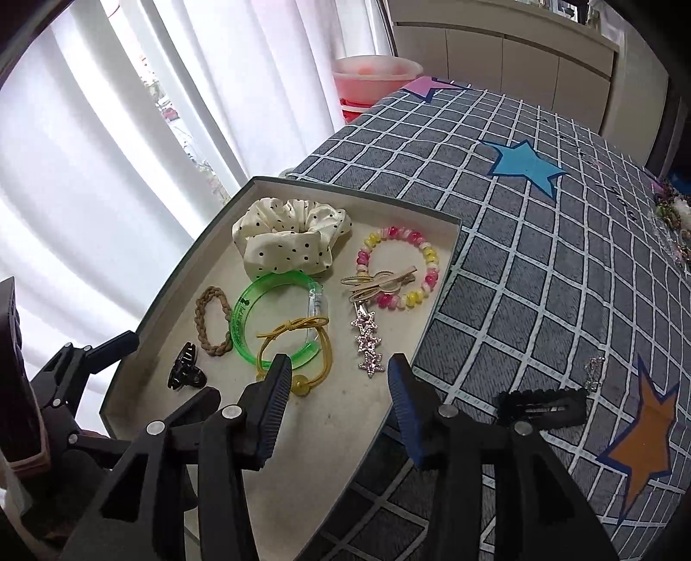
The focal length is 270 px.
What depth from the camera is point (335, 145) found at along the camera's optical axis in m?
0.31

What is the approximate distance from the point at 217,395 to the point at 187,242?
1.754 ft

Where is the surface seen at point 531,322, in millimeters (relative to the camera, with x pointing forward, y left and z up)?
(157, -142, -20)

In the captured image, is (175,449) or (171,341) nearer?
(175,449)

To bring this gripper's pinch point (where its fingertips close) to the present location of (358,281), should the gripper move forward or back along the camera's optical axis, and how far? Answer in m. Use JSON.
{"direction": "forward", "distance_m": 0.065}

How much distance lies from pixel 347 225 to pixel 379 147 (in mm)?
153

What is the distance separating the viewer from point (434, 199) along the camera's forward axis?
23.2 centimetres

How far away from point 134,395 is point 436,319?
0.921 ft

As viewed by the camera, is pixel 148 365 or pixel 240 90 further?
pixel 240 90

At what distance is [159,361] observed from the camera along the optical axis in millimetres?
205

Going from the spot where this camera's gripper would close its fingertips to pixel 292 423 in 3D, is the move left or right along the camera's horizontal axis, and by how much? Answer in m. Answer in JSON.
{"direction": "left", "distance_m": 0.032}

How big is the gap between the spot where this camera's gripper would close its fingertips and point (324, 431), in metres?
0.06

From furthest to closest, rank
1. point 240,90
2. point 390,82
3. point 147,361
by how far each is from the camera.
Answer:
point 390,82 > point 240,90 > point 147,361

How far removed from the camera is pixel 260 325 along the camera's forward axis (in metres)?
0.20

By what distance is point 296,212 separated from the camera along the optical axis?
0.21 m

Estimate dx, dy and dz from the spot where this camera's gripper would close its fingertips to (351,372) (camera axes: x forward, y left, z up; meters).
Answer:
(0.040, -0.008, -0.015)

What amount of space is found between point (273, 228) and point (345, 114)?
0.98m

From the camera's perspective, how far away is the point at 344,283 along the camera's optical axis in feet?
0.60

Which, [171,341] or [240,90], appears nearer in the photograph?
[171,341]

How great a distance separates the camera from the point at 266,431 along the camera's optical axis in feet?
0.24

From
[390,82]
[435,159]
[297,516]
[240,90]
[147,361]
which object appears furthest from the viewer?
[390,82]

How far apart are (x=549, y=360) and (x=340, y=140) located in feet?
1.12

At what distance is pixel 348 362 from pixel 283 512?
4.58 inches

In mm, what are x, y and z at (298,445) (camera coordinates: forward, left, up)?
(152, 26, -98)

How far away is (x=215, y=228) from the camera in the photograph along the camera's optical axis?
23.3cm

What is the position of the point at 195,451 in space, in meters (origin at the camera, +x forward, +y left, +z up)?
(0.061, 0.043, -0.047)

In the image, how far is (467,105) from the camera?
1.062 feet
